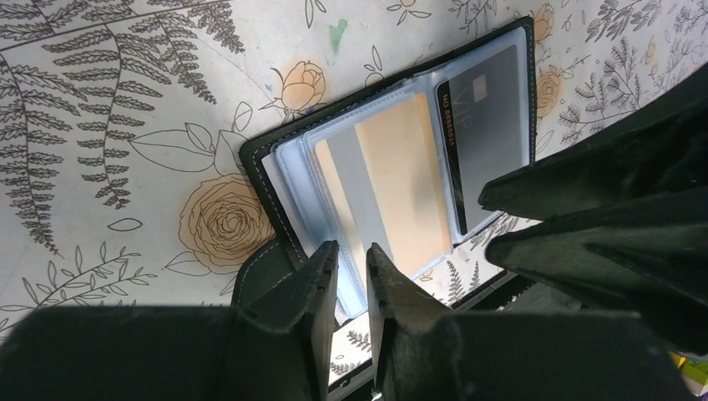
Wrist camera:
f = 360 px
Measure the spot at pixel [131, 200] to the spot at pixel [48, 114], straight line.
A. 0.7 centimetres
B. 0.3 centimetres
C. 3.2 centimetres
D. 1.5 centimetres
C.
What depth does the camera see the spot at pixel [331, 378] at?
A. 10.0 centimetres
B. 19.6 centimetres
B.
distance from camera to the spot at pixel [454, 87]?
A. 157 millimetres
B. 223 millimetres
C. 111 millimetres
A.
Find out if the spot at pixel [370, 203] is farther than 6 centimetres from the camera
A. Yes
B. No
A.
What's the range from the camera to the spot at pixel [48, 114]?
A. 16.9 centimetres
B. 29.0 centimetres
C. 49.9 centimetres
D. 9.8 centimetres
D.
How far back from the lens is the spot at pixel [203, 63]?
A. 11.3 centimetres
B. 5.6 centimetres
A.
